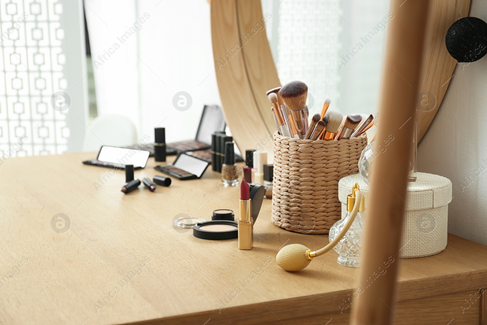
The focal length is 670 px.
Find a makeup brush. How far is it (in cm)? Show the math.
Location: (296, 104)
Edges: (292, 81), (303, 138)
Apparent size = √((303 − 292)² + (138 − 81)²) = 58 px
True size ≈ 8.5 cm
Depth = focal length × true size ÷ apparent size = 670 × 8.5 ÷ 58 = 98.2 cm
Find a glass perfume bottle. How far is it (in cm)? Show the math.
Location: (352, 233)
Edges: (345, 265), (355, 182)
Apparent size = √((355 − 345)² + (265 − 182)²) = 84 px
True size ≈ 11.3 cm
Depth = focal length × true size ÷ apparent size = 670 × 11.3 ÷ 84 = 90.1 cm
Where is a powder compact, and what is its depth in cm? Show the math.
Location: (227, 219)
Edges: (198, 238), (263, 195)
Apparent size = √((263 − 198)² + (238 − 195)²) = 78 px
True size ≈ 11.9 cm
Depth = focal length × true size ÷ apparent size = 670 × 11.9 ÷ 78 = 102.2 cm
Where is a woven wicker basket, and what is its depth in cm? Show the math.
Location: (311, 181)
Edges: (287, 229), (331, 139)
Apparent size = √((331 − 287)² + (229 − 139)²) = 100 px
True size ≈ 15.0 cm
Depth = focal length × true size ÷ apparent size = 670 × 15.0 ÷ 100 = 100.5 cm
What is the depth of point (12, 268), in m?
0.905
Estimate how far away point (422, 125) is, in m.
1.037
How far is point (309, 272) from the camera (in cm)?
88.4
